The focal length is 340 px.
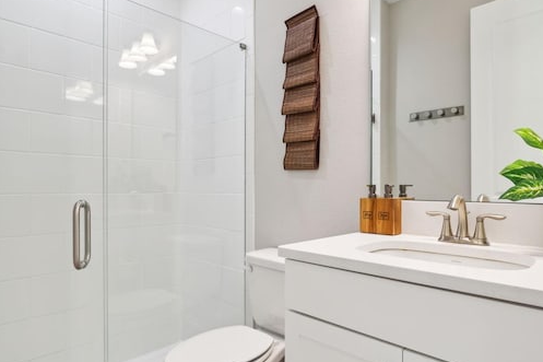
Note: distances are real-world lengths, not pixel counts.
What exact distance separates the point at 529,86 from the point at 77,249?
5.91 ft

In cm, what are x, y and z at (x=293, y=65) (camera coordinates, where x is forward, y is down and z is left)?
(159, -53, -10)

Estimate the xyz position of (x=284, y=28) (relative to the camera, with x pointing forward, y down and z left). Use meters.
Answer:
(1.67, -0.73, -0.07)

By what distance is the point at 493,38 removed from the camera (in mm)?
1036

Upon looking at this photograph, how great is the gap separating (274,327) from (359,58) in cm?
114

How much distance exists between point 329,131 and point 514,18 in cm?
72

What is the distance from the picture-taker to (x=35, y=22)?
1.77 metres

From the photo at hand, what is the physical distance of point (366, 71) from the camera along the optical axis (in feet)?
4.38

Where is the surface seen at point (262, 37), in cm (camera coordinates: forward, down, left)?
(178, -73, 4)

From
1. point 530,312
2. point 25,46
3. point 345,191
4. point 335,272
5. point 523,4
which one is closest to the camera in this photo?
point 530,312

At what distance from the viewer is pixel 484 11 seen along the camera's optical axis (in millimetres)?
1060

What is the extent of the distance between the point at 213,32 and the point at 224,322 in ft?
5.39

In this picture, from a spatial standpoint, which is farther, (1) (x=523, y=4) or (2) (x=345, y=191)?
(2) (x=345, y=191)

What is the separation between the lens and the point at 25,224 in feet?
5.66

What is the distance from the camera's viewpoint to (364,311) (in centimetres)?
77

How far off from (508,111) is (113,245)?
1.67 meters

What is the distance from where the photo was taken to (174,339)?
1.89m

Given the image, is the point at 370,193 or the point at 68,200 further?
the point at 68,200

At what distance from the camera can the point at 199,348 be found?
1227mm

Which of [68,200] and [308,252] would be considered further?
[68,200]

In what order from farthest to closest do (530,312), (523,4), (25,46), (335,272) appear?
1. (25,46)
2. (523,4)
3. (335,272)
4. (530,312)

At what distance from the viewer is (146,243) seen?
1792 mm

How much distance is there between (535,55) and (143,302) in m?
1.91
